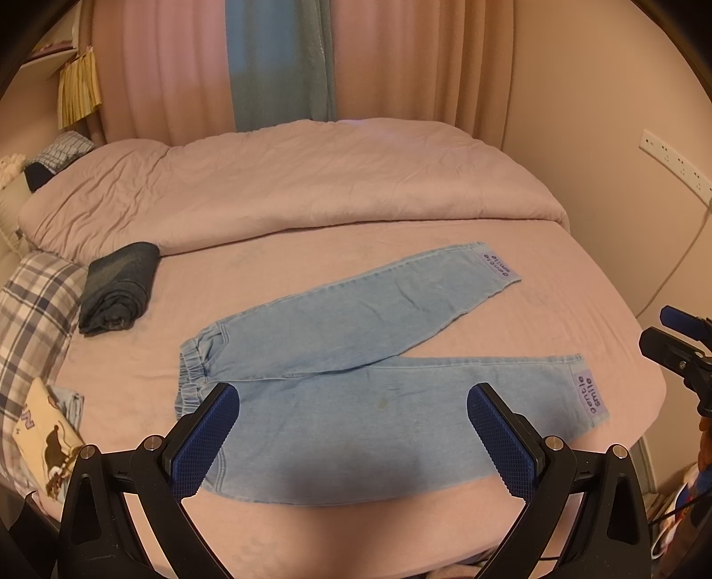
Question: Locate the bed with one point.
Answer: (312, 250)

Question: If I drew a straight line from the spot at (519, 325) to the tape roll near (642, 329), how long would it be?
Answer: No tape roll in view, so I can't say.

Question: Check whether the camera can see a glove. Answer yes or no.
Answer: No.

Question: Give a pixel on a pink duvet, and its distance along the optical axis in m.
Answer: (289, 187), 0.602 metres

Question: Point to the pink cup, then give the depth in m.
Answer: I can't see the pink cup here.

